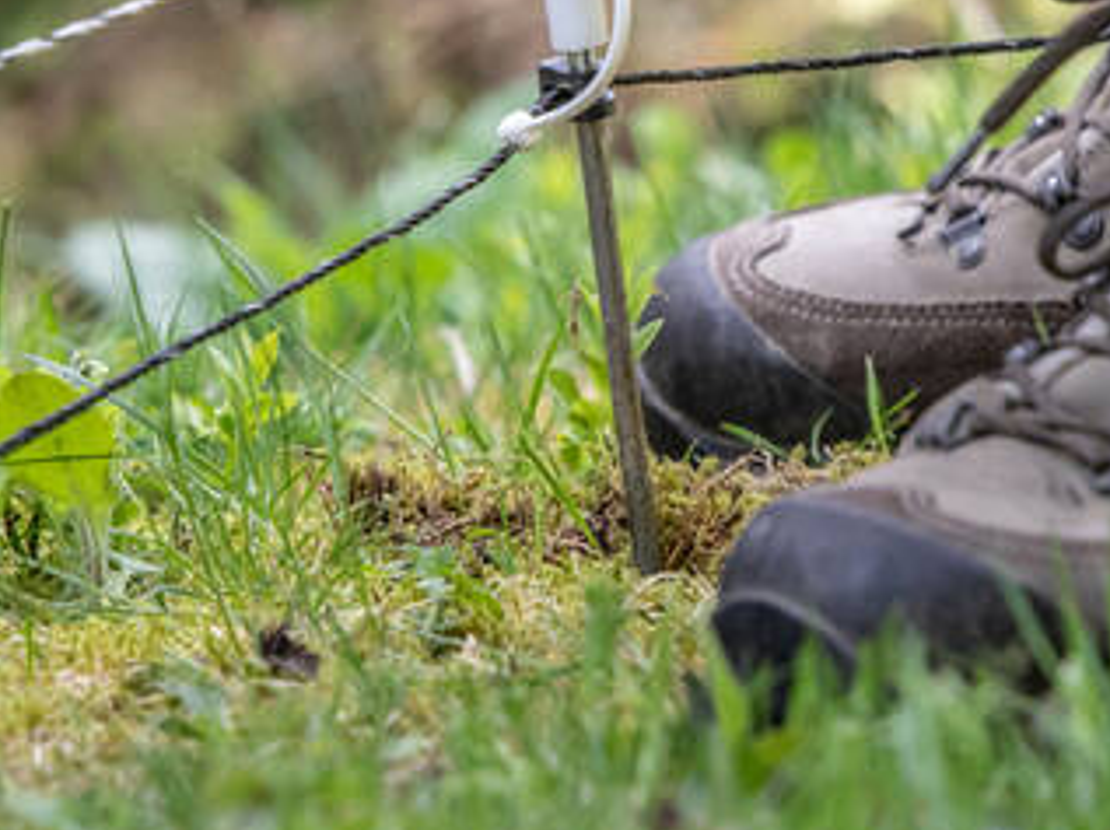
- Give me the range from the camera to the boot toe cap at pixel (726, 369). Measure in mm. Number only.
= 965
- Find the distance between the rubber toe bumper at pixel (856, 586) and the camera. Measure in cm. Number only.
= 72.8
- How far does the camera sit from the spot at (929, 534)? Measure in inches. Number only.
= 28.8
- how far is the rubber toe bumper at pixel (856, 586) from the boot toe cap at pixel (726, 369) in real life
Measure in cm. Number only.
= 24.1
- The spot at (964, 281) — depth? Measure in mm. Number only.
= 928
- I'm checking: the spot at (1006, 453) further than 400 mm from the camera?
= Yes.
